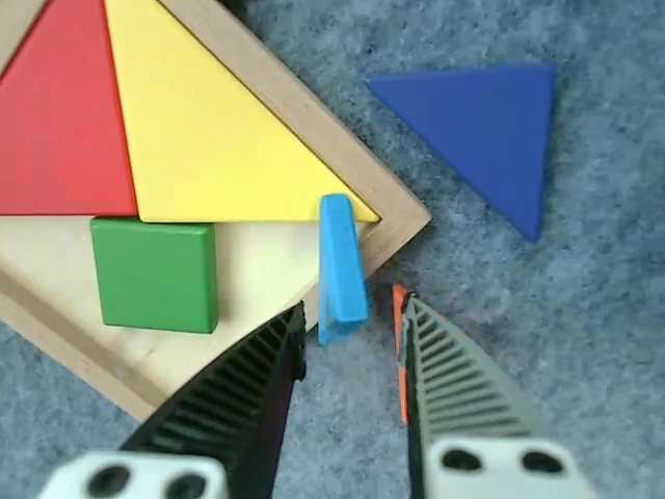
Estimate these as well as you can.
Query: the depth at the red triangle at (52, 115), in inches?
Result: The red triangle at (52, 115) sits about 5.1 inches away.
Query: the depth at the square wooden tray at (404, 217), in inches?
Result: The square wooden tray at (404, 217) sits about 5.1 inches away.
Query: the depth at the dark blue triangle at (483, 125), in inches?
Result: The dark blue triangle at (483, 125) sits about 4.7 inches away.
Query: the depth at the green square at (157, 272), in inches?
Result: The green square at (157, 272) sits about 5.6 inches away.
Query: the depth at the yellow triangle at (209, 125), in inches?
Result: The yellow triangle at (209, 125) sits about 5.0 inches away.
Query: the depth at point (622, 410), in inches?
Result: Point (622, 410) sits about 6.2 inches away.
